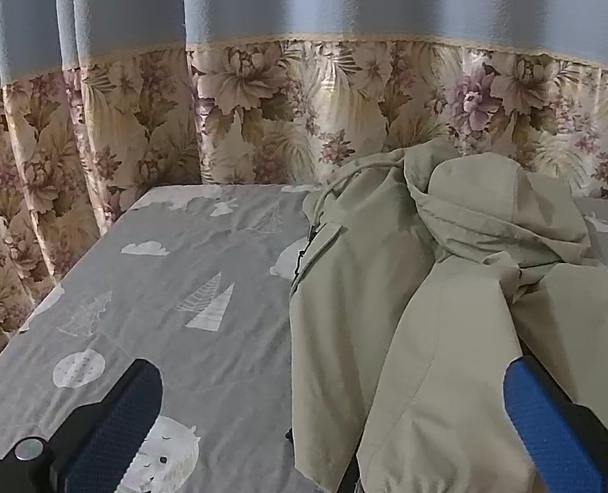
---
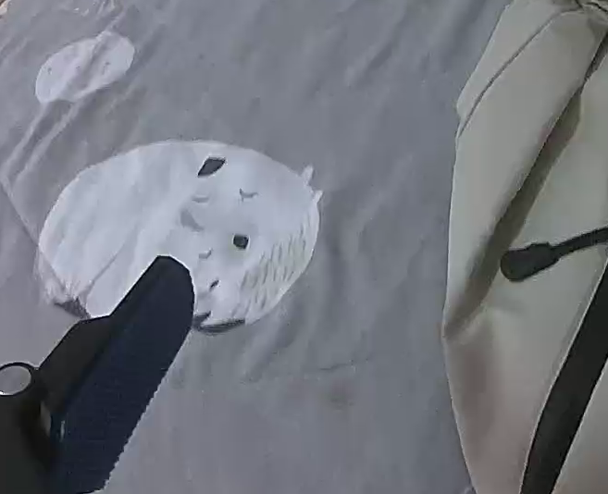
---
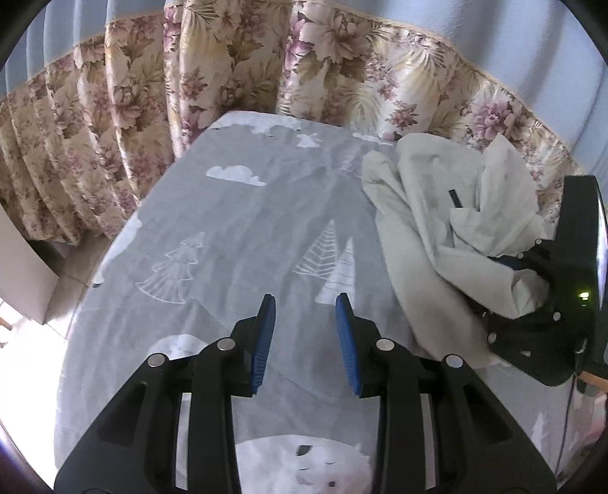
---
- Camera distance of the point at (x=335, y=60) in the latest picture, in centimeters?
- 35.4 cm.
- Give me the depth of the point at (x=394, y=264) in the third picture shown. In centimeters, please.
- 21.0 cm.
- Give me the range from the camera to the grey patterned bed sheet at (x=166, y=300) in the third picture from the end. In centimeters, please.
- 45.1 cm.
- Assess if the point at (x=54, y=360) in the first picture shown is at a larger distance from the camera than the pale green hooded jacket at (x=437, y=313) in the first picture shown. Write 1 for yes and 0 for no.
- 1
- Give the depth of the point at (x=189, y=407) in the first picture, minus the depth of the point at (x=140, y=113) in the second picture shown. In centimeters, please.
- 7.2 cm.
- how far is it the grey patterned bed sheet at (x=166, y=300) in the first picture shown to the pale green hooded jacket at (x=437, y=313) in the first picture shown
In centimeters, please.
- 29.4 cm.
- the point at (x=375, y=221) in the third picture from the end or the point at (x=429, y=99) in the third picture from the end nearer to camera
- The point at (x=375, y=221) in the third picture from the end.
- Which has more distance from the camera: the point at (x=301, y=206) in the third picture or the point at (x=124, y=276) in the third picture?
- The point at (x=301, y=206) in the third picture.
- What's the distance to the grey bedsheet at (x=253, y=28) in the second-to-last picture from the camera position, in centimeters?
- 27.1 cm.
